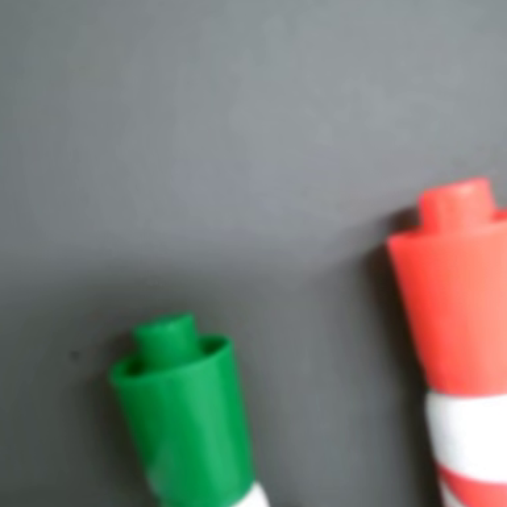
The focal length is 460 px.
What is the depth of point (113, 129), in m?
0.07
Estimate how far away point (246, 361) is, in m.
0.08
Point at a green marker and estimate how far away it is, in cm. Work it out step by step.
Pixel: (178, 387)
Opposite edges: (147, 479), (250, 455)
Size in the image = sqrt((250 - 147)^2 + (479 - 455)^2) = 106 px
Physical size: about 1.6 cm
Distance from the camera = focal length * physical size / size in the image = 460 * 1.6 / 106 = 6.9 cm
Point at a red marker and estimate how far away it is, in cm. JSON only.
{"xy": [468, 267], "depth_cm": 5.9}
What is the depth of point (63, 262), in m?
0.08
